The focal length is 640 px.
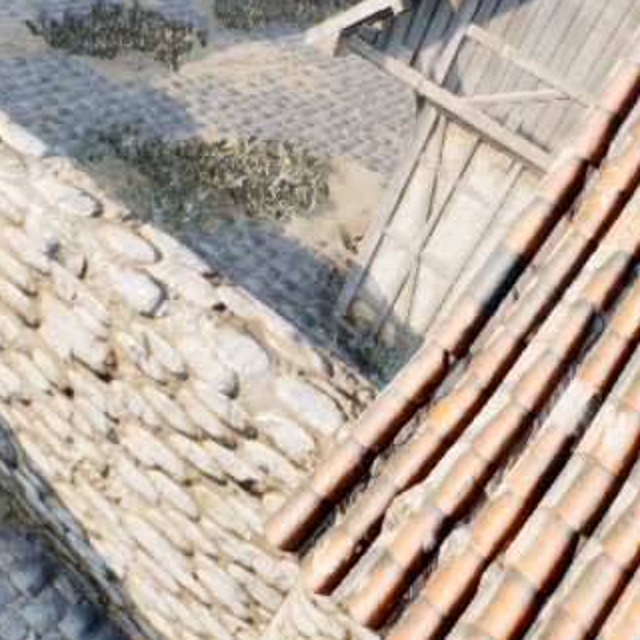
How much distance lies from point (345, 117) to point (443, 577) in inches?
385

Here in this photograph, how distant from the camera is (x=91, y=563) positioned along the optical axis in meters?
4.64

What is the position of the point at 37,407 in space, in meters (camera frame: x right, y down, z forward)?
(-1.66, 0.49, 4.06)

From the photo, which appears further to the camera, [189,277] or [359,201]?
[359,201]

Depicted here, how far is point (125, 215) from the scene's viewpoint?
3.18m

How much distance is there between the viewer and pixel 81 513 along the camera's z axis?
14.3ft

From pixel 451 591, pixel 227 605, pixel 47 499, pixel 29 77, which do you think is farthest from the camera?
pixel 29 77

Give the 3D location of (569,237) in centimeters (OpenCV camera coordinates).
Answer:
(94, -31, 229)

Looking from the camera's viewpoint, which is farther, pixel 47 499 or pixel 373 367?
pixel 373 367

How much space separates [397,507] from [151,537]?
206cm

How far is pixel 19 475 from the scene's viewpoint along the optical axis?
15.6ft

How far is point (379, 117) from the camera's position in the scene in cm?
1135

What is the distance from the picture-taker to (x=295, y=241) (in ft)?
27.0

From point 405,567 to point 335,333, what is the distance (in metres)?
5.18

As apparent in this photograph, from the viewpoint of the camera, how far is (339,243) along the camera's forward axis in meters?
8.47

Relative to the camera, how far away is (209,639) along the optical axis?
400cm

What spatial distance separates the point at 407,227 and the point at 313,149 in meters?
4.16

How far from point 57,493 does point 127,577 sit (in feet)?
2.31

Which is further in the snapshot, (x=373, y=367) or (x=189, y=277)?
(x=373, y=367)

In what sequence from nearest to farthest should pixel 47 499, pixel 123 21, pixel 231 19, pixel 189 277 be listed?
pixel 189 277 < pixel 47 499 < pixel 123 21 < pixel 231 19

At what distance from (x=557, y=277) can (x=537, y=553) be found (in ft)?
3.07

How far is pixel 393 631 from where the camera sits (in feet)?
7.45

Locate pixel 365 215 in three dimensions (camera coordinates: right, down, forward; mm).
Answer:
(679, -1543, 9089)
